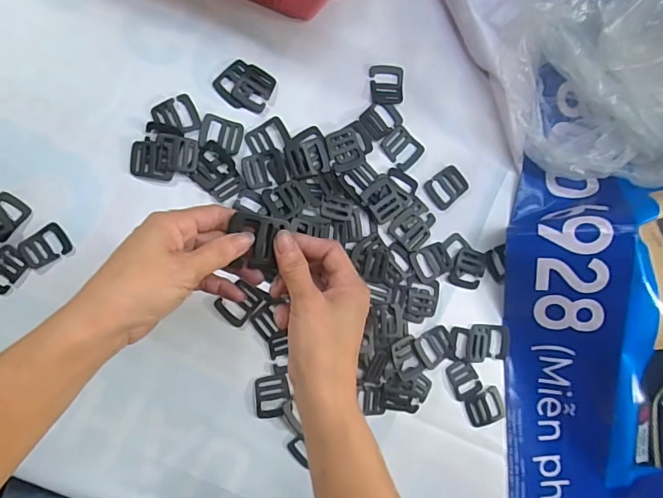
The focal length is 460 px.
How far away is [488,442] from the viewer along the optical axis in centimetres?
53.6

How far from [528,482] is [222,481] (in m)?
0.351

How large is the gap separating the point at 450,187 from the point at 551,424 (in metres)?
0.299

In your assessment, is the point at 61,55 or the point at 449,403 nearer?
the point at 61,55

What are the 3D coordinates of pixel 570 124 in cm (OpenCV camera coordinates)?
(27.6, -14.5, 55.3)

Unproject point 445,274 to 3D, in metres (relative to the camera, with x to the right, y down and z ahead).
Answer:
(0.127, 0.028, 0.523)

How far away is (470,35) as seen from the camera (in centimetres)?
52.1

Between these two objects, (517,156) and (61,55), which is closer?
(61,55)

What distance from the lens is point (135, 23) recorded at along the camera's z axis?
17.97 inches

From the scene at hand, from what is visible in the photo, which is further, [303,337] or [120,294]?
[303,337]

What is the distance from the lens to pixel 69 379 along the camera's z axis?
250 millimetres

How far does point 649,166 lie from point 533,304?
188 millimetres

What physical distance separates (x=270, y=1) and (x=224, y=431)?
443 millimetres

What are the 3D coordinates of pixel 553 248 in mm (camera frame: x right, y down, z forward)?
(227, -1, 488)

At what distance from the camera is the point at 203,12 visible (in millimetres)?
470

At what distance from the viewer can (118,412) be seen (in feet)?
1.476

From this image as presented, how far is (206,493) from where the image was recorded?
0.475m

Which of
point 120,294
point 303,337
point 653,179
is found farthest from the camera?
point 653,179

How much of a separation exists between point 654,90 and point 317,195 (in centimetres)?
37.5

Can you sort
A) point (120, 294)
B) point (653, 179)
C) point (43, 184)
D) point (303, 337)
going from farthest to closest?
point (653, 179) → point (43, 184) → point (303, 337) → point (120, 294)

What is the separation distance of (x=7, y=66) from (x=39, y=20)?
54mm

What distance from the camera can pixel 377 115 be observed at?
1.679 ft

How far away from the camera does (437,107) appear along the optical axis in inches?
20.93
